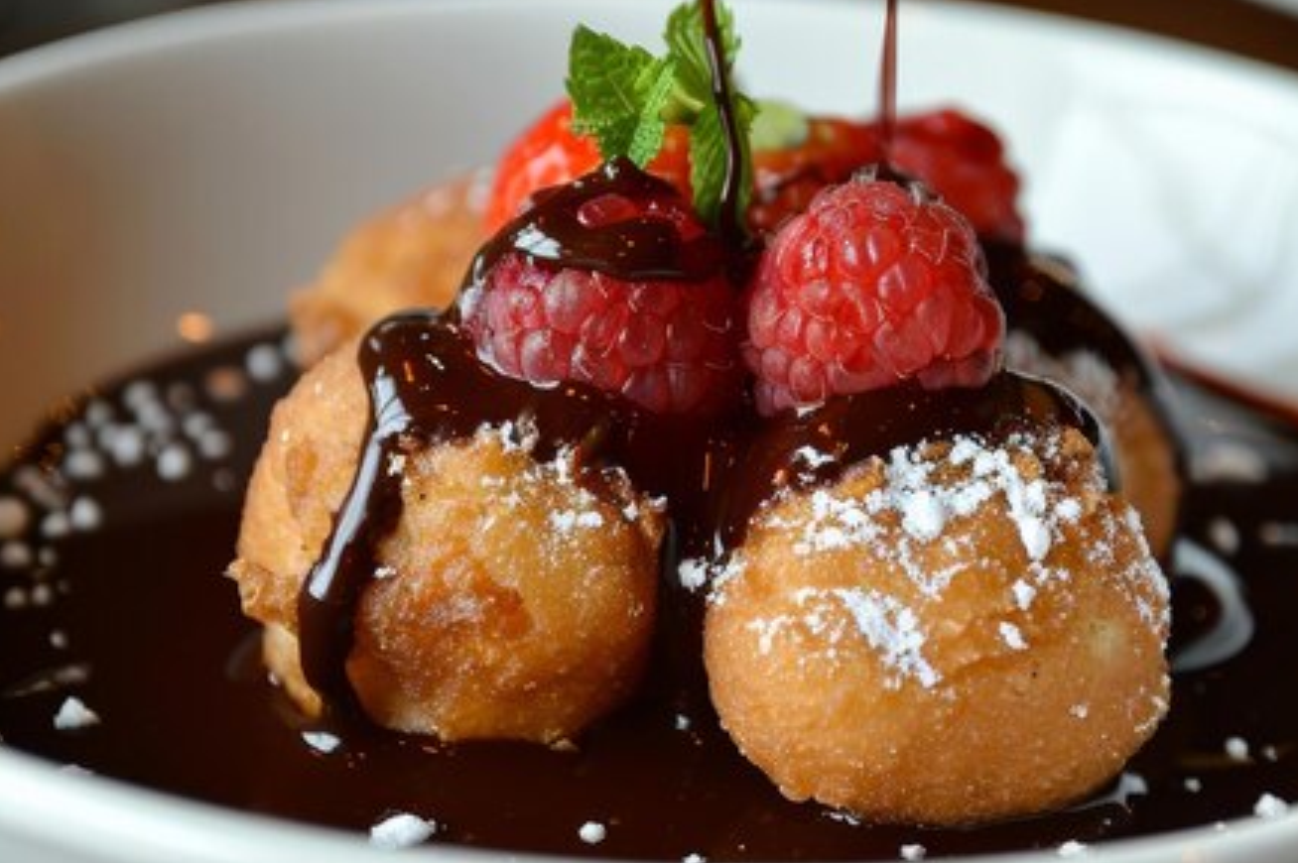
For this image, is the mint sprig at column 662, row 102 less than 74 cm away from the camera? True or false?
True.
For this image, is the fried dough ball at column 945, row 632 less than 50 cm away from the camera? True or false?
True.
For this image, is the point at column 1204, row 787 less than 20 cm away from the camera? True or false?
False.
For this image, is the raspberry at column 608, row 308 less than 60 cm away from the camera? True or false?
True.
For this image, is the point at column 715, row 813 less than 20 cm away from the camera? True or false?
False.
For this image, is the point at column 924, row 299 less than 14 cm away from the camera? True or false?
False.
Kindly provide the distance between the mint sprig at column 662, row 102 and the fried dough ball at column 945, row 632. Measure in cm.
5.9
